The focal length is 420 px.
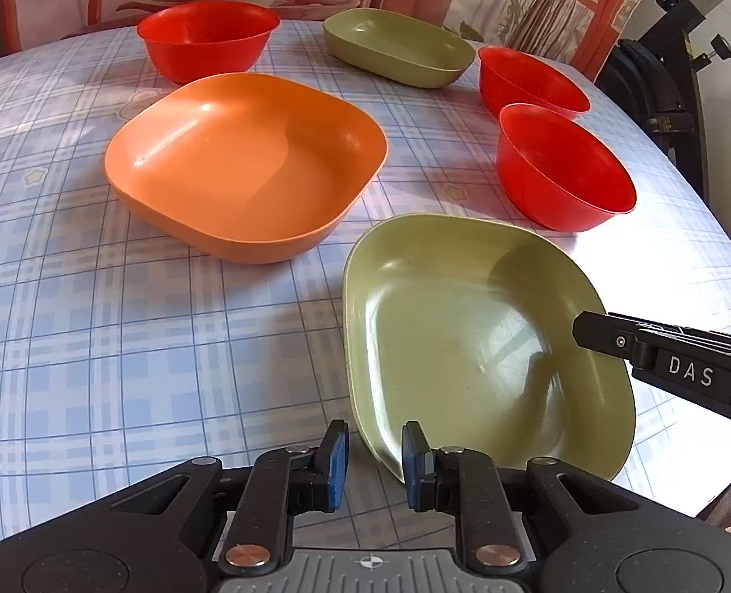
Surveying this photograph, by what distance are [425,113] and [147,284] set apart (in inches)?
10.05

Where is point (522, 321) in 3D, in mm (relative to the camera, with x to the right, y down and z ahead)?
(86, 13, 222)

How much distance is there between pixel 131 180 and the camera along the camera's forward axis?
0.194 m

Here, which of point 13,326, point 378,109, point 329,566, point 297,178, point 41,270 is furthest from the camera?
point 378,109

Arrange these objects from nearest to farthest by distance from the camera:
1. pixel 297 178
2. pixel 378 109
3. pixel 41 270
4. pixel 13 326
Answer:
pixel 13 326
pixel 41 270
pixel 297 178
pixel 378 109

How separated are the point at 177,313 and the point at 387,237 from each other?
10.5cm

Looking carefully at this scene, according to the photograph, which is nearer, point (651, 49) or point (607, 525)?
point (607, 525)

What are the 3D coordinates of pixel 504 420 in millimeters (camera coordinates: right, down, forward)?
(66, 58, 188)

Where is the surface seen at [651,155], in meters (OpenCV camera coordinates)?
(0.372, -0.194, 0.443)

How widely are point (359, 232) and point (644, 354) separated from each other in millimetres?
160

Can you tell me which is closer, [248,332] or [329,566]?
[329,566]

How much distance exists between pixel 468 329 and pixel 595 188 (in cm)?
19.3

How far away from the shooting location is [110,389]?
0.152 metres

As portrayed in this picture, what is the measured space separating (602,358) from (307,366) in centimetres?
15.1

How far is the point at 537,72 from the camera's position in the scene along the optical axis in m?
0.370

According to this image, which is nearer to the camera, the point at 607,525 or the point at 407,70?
the point at 607,525

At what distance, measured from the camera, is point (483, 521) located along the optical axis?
65 millimetres

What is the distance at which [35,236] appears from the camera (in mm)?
180

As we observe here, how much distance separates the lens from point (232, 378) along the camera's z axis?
169mm

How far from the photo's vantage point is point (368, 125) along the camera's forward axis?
9.66 inches

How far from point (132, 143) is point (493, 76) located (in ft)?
0.968

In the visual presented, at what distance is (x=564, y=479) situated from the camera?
7.9 cm

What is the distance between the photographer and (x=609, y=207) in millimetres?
288
